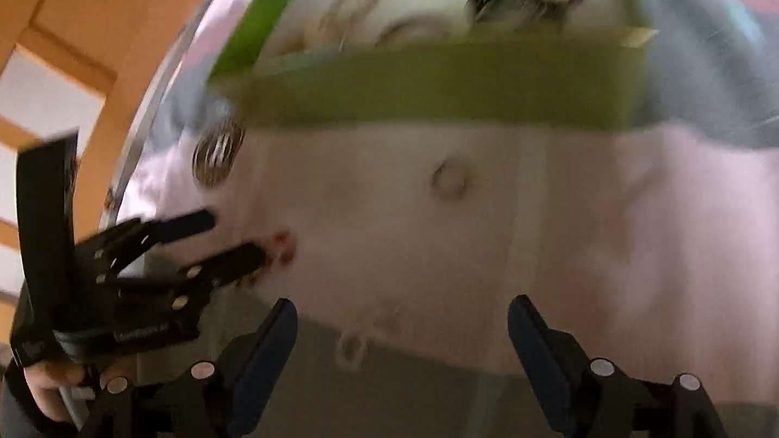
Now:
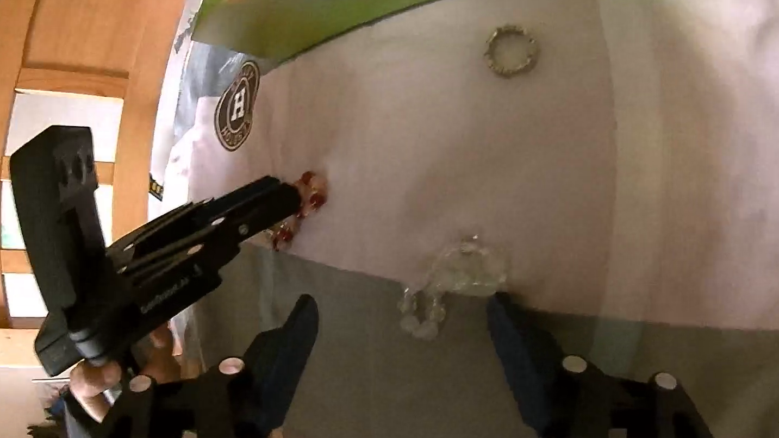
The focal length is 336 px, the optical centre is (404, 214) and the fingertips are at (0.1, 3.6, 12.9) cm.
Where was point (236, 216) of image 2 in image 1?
[210, 266]
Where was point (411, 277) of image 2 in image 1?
[347, 325]
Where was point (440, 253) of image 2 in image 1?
[371, 312]
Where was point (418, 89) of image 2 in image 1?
[376, 190]
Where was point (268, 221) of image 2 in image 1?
[237, 274]
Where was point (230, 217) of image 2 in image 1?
[205, 268]
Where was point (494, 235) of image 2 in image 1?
[410, 305]
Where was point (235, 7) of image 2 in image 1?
[237, 78]
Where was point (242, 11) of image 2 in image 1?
[242, 83]
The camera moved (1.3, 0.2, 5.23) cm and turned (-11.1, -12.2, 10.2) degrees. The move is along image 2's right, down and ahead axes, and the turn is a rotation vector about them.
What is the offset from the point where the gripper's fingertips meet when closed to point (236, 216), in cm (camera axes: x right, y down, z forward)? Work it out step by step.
Match in image 1: (210, 266)
Lens distortion: too large to triangulate
Depth by eye: about 15.8 cm
Right of the camera: about -8.6 cm
Down from the camera: about 0.1 cm
From the fingertips = (right, down, depth) - fingertips = (-8.6, 0.1, 15.8) - (0.1, 3.6, 12.9) = (-8.7, -3.5, 2.9) cm
Between the fingers? no
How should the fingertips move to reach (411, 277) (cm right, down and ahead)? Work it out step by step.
Match in image 1: (347, 325)
Lens distortion: too large to triangulate
Depth by eye: about 14.1 cm
Right of the camera = (x - centre x) * depth / focal length = (411 - 404) * 14.1 / 336 = 0.3 cm
Down from the camera = (y - centre y) * depth / focal length = (277 - 214) * 14.1 / 336 = 2.6 cm
From the fingertips = (right, down, depth) - fingertips = (0.3, 2.6, 14.1) - (0.1, 3.6, 12.9) = (0.2, -1.0, 1.2) cm
Between the fingers? maybe
